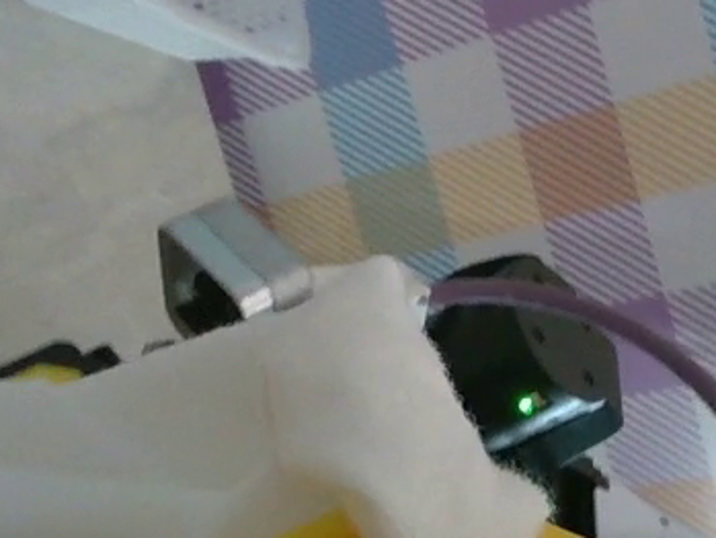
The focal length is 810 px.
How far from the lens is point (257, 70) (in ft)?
2.567

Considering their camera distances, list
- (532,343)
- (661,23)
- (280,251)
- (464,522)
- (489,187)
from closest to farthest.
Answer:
(464,522)
(280,251)
(532,343)
(661,23)
(489,187)

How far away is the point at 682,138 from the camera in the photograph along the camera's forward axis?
2.163 ft

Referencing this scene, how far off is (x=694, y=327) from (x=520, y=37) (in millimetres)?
298

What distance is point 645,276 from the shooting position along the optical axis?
697 mm

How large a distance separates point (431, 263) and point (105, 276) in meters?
0.315

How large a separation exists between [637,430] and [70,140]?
53.7cm

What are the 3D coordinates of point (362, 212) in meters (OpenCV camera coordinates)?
(0.005, -0.055, 0.776)

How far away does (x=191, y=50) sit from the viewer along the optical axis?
0.642 meters

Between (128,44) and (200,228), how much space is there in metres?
0.469

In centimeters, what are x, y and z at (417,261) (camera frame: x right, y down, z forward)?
(5.8, -0.7, 76.8)

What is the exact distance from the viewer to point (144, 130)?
2.073 ft

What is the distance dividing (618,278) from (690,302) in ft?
0.213

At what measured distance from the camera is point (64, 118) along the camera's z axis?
1.825 feet

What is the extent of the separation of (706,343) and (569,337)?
18.62 inches

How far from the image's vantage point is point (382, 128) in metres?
0.751

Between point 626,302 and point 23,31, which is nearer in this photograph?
point 23,31

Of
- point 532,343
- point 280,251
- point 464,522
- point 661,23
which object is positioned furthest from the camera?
point 661,23

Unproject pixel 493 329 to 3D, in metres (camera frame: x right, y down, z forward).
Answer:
(0.045, 0.020, 0.266)

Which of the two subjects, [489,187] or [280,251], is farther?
[489,187]

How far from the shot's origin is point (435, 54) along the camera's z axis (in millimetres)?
719

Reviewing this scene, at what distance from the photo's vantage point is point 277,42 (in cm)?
68.0

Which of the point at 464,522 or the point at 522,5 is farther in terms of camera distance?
the point at 522,5
